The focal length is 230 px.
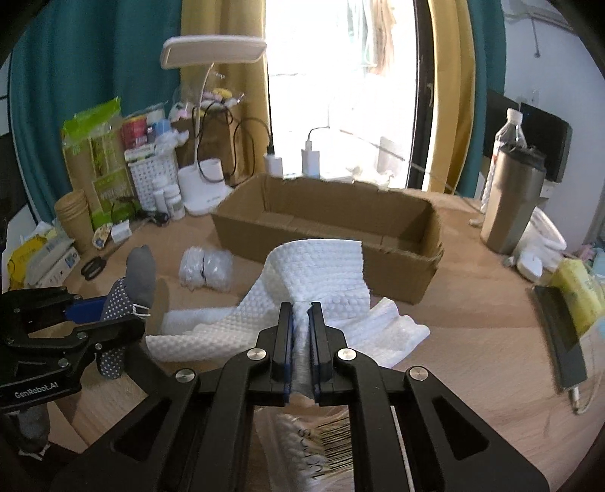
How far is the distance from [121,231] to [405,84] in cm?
164.3

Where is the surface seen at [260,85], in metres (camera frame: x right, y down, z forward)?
(-0.094, -0.397, 0.468)

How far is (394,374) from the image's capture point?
0.070 meters

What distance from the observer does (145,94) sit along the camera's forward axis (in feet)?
1.464

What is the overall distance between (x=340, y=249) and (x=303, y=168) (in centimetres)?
36.5

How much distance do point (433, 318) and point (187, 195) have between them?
44.0 centimetres

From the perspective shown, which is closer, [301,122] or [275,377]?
[275,377]

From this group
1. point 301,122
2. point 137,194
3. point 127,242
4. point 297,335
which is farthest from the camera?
point 301,122

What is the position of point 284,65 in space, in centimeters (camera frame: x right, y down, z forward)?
(-11.5, -146.4, 145.4)

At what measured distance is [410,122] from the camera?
1.030 meters

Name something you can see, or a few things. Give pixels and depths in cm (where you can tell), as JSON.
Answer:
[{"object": "white embossed towel", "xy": [321, 273], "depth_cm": 12.8}, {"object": "phone", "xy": [560, 333]}, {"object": "steel tumbler", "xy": [511, 204]}, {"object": "desk lamp", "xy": [204, 189], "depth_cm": 41.5}, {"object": "open cardboard box", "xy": [340, 223], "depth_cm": 33.4}]

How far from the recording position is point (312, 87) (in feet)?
5.011

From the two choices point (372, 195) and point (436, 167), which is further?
point (436, 167)

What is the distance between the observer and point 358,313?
5.16 inches

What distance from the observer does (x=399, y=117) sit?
4.294 feet

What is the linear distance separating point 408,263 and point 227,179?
1.439 ft

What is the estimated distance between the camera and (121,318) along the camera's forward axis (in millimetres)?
116

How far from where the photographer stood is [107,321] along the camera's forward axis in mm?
106
